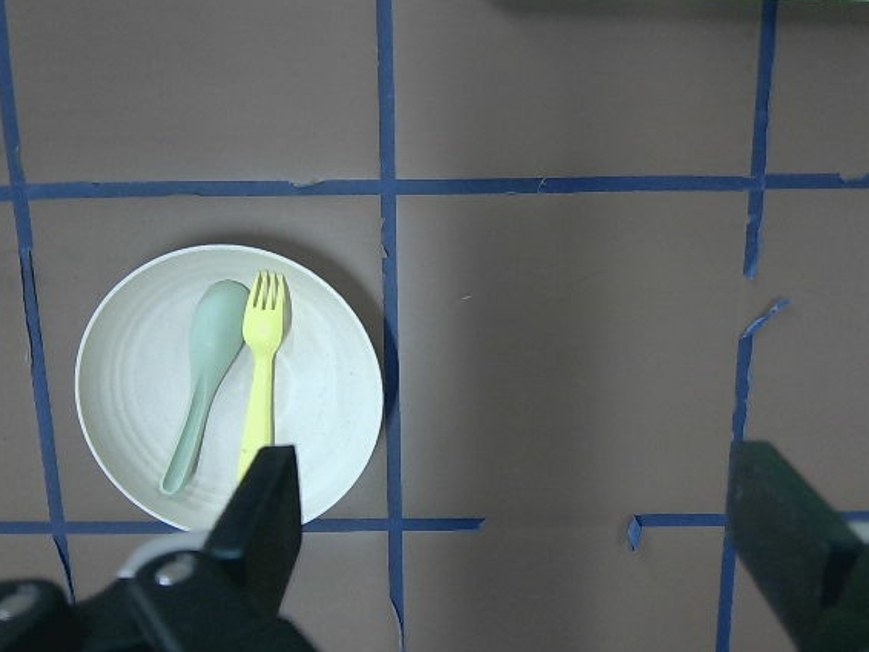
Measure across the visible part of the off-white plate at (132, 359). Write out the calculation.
Physical size ≈ 19.8 cm
Edges: (75, 387), (381, 387)
Apparent size = 381 - 75 = 306 px
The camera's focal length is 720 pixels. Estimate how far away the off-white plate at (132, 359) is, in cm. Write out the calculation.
Depth = focal length × physical size / apparent size = 720 × 19.8 / 306 = 46.6 cm
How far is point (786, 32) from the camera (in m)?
0.448
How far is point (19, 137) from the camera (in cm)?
45.9
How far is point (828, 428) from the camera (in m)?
0.498
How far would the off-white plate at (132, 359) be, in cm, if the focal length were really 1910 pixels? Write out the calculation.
Depth = focal length × physical size / apparent size = 1910 × 19.8 / 306 = 123.6 cm
